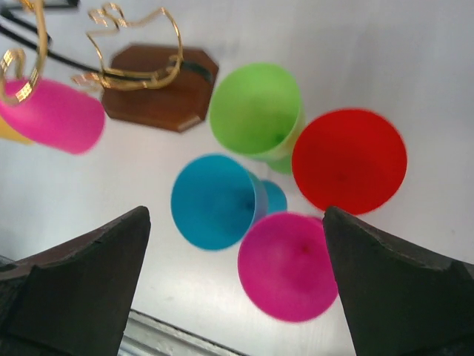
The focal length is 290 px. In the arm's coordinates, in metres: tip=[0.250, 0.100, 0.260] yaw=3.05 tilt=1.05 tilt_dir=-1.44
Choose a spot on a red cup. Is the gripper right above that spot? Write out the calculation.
Red cup: at (349, 162)
Going straight down, the gripper lands at: (276, 210)
Gap right in the picture ~ 0.058 m
Gap up in the picture ~ 0.039 m
Picture right, in the arm's axes = (cos(yaw), sin(yaw)) = (cos(3.05), sin(3.05)) = (-0.996, 0.091)
Picture up, in the arm's axes = (-sin(yaw), cos(yaw)) = (-0.091, -0.996)
Move = gap right * picture right + gap up * picture up = 0.058 * (-0.996, 0.091) + 0.039 * (-0.091, -0.996) = (-0.061, -0.034) m
New position = tip + move = (0.250, 0.100) + (-0.061, -0.034) = (0.189, 0.066) m
Length of the move = sqrt((-0.061)**2 + (-0.034)**2) = 0.070 m
Lined up (within 0.02 m)? 0.070 >= 0.02, so no
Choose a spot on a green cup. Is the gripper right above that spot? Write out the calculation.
Green cup: at (255, 109)
Going straight down, the gripper lands at: (276, 210)
Gap right in the picture ~ -0.036 m
Gap up in the picture ~ 0.109 m
Picture right, in the arm's axes = (cos(yaw), sin(yaw)) = (cos(3.05), sin(3.05)) = (-0.996, 0.091)
Picture up, in the arm's axes = (-sin(yaw), cos(yaw)) = (-0.091, -0.996)
Move = gap right * picture right + gap up * picture up = -0.036 * (-0.996, 0.091) + 0.109 * (-0.091, -0.996) = (0.026, -0.112) m
New position = tip + move = (0.250, 0.100) + (0.026, -0.112) = (0.276, -0.012) m
Length of the move = sqrt(0.026**2 + (-0.112)**2) = 0.115 m
Lined up (within 0.02 m)? 0.115 >= 0.02, so no
